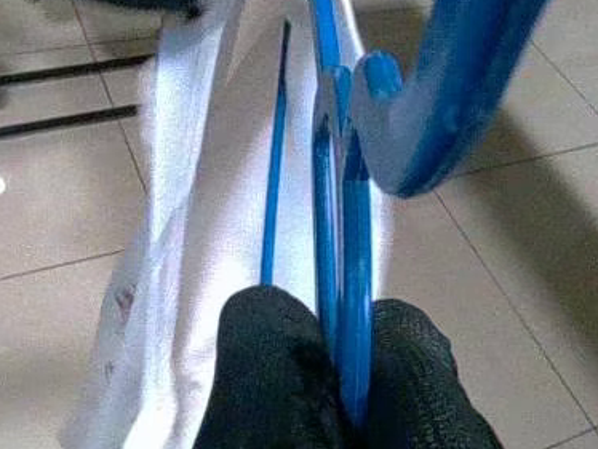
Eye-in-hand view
the spot at pixel column 21, row 173 / the spot at pixel column 408, row 181 distance (metres) ... 1.10
the spot at pixel column 574, row 304 depth estimate (metres) ... 1.05
measured distance the spot at pixel column 438, row 23 to the spot at pixel column 574, row 304 (metres) ... 1.10
the spot at pixel column 21, row 173 depth (from camera) (metres) ... 1.05
